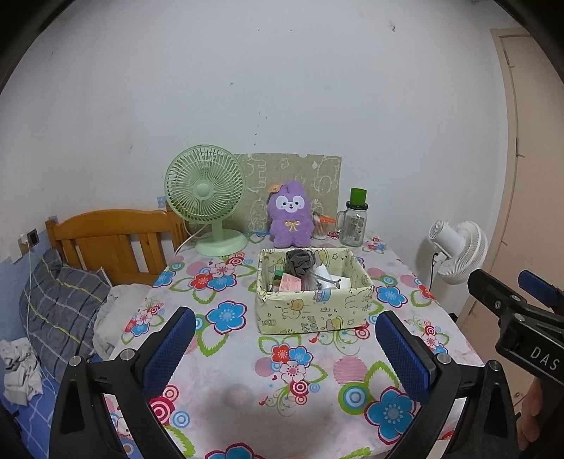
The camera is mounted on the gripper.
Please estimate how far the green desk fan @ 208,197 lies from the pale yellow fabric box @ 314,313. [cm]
Roughly 37.2 cm in a straight line.
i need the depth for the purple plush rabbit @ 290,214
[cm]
Looks like 66.4 cm.
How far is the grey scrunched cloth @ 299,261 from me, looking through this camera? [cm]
41.1 cm or so.
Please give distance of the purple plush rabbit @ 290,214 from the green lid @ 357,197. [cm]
It comes to 21.8 cm.
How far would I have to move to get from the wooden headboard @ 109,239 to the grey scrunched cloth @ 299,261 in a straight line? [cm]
Roughly 86.4 cm.
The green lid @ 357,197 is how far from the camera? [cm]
Around 63.4 cm.
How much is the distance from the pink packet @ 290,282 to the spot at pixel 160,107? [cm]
Somewhere around 74.1 cm.
